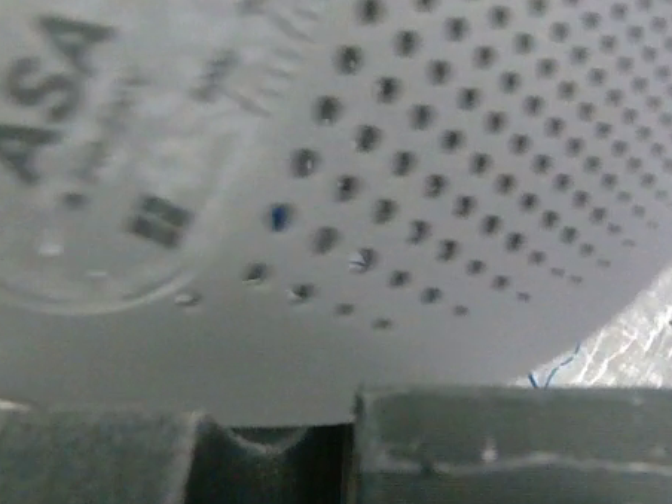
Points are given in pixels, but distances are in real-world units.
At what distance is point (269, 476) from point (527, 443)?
21 mm

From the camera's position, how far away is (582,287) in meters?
0.08

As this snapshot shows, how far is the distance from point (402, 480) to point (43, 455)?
18 mm

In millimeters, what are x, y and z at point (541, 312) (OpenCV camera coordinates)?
(25, 7, 77)

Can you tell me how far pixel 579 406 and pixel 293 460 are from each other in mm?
21

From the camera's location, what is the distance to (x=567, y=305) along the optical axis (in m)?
0.08

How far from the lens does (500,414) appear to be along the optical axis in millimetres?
33

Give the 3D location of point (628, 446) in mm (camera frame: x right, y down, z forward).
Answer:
(15, 10, 31)

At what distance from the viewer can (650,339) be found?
1.587 ft

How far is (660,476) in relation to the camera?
0.03 m

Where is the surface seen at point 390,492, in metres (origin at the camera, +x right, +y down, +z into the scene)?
(0.003, 0.011, 0.031)

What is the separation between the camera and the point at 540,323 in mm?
78

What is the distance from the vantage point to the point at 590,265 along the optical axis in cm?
8.1

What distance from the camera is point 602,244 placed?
0.268ft

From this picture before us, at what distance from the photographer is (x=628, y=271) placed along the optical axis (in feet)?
0.28
